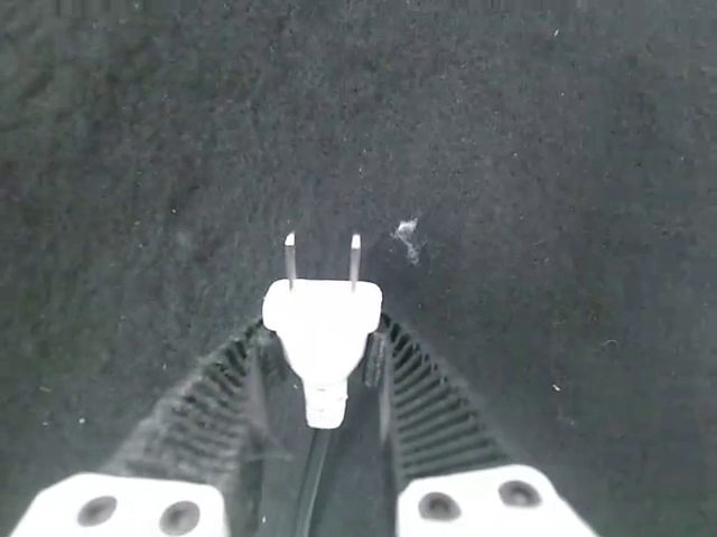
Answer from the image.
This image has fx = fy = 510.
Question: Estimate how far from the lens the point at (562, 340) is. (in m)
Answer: 0.170

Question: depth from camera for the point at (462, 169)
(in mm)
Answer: 169

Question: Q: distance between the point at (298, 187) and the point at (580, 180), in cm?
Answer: 9.6

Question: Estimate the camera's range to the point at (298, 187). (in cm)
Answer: 16.2

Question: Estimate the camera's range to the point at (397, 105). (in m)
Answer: 0.168

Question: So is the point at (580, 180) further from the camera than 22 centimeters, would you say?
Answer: no

